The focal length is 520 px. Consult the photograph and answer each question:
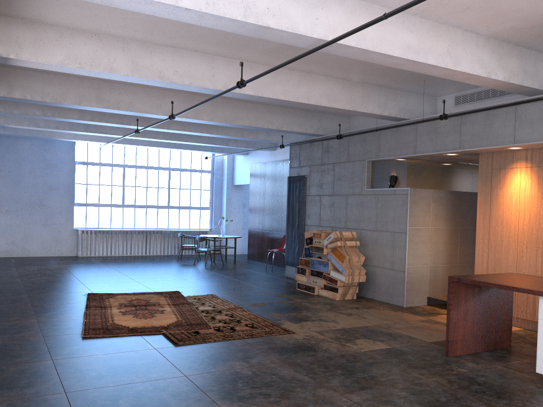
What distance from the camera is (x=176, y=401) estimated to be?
14.7 feet

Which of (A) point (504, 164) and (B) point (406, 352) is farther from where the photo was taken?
(A) point (504, 164)

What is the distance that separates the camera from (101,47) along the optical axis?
725cm

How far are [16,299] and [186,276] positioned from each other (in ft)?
13.7

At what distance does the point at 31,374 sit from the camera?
515 centimetres

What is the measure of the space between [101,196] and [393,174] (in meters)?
10.8

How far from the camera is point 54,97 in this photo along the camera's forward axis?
9.62m

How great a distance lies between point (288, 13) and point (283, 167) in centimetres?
1023

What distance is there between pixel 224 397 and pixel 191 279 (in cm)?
757

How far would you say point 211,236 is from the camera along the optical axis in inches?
625

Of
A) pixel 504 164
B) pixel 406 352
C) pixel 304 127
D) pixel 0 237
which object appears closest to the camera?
pixel 406 352

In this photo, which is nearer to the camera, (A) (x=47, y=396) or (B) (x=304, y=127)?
(A) (x=47, y=396)

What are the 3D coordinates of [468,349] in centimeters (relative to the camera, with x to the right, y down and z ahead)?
(240, 178, 619)

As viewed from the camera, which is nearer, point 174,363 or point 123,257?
point 174,363

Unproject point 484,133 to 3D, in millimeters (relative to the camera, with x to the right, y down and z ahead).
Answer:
(3226, -1061, 7826)

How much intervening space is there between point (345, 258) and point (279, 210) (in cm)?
606

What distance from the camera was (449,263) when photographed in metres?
9.73

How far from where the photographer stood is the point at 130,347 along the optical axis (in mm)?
6218

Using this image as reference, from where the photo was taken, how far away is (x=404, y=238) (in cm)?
929

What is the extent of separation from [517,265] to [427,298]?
2.10 metres

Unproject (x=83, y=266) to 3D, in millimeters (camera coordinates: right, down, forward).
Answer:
(-4994, 1679, 14119)

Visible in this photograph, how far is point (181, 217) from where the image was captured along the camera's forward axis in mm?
18478

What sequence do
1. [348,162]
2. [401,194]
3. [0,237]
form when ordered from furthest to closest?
[0,237] > [348,162] > [401,194]
